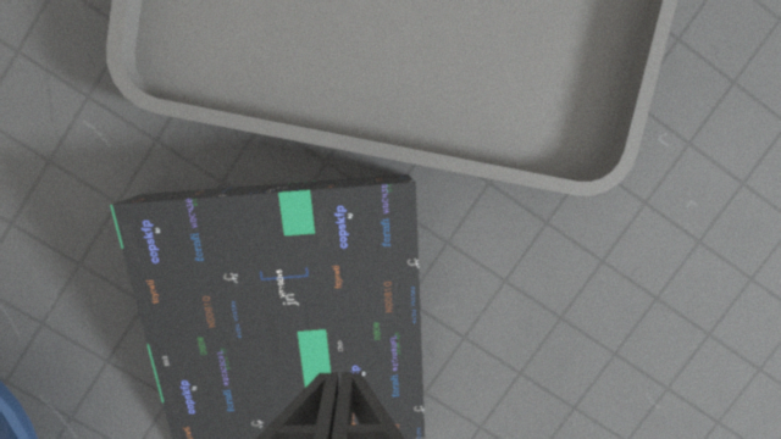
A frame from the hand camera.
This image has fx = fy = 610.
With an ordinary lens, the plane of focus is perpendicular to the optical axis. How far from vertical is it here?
80 degrees.

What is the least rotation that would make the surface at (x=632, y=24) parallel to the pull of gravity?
90 degrees.

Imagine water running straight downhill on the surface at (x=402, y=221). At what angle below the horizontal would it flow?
15 degrees.

